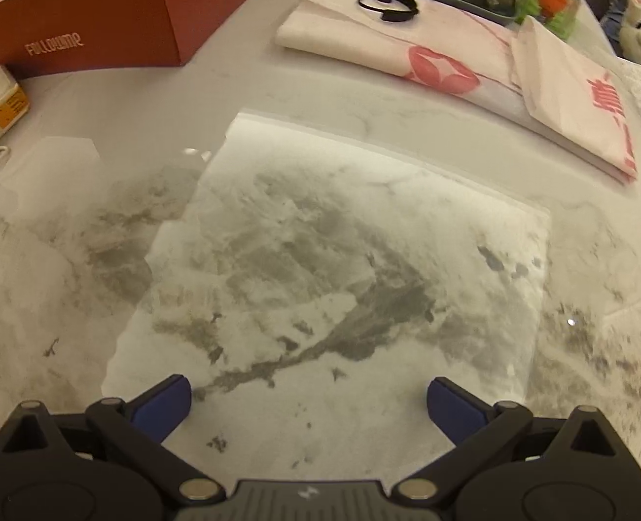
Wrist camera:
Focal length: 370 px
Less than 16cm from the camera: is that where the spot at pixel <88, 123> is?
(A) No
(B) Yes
(A)
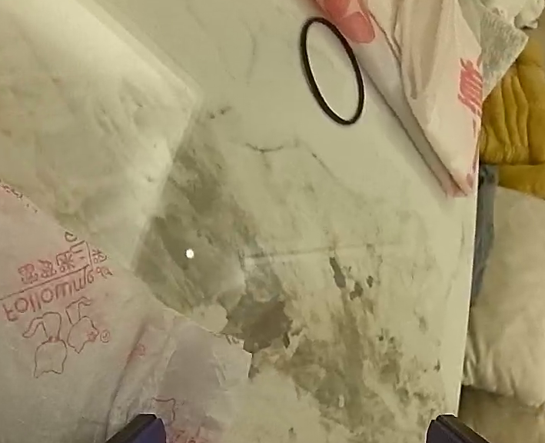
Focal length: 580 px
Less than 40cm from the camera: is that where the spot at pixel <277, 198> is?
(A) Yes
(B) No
(A)
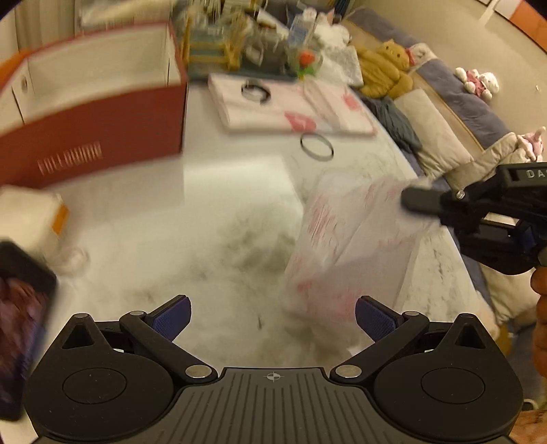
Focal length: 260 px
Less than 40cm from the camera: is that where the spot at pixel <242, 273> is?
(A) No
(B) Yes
(B)
